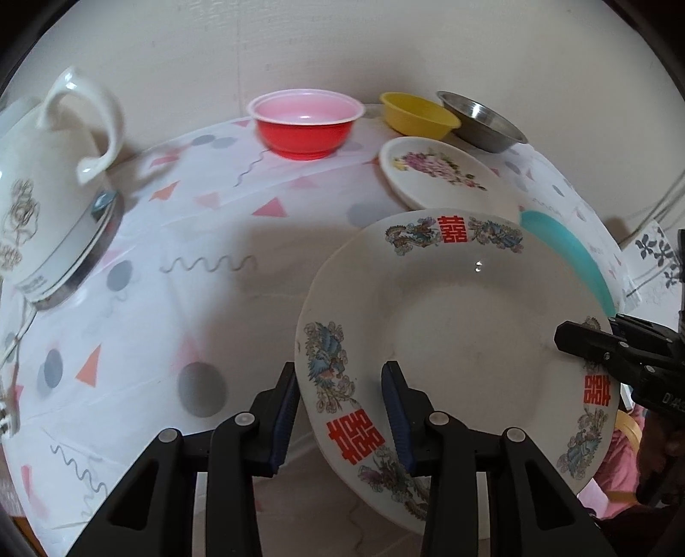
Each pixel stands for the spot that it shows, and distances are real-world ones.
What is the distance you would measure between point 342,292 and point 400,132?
306 millimetres

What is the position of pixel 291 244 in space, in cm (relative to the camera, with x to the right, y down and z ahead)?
(-3.6, -3.8, 18.5)

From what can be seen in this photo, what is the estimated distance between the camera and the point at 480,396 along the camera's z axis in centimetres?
12.8

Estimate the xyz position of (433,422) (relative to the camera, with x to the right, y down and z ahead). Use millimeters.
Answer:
(28, 38, 71)

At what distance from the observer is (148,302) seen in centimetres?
14.5

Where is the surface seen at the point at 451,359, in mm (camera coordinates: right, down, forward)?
(63, 35, 138)

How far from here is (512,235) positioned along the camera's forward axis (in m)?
0.152

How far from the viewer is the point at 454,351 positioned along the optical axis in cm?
14.0

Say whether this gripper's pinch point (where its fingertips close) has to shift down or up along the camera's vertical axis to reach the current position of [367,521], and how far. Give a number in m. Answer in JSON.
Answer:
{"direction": "down", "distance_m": 0.087}

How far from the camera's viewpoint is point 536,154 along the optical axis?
0.387 m

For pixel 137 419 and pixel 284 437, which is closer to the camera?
pixel 284 437

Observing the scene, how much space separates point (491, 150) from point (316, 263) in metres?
0.368

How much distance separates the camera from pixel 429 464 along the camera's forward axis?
0.060 m

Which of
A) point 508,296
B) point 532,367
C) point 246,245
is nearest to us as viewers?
point 532,367

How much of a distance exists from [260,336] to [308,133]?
0.175 meters

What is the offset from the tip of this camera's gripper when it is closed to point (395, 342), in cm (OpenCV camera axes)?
(3.0, -1.0, 0.9)

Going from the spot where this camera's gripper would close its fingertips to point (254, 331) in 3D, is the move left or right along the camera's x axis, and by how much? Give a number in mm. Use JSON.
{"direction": "left", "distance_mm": 51}

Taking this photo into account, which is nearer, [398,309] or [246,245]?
[398,309]

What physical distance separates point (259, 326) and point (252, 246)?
0.063 meters

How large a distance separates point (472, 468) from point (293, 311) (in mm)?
131

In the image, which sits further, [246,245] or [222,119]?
[222,119]

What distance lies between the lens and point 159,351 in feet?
0.430

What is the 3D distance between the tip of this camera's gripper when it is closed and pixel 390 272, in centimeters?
5.7

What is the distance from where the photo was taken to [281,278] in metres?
0.170

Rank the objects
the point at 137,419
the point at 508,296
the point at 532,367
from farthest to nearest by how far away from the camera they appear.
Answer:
1. the point at 508,296
2. the point at 532,367
3. the point at 137,419

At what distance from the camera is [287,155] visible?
235 millimetres

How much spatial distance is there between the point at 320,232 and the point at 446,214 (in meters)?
0.093
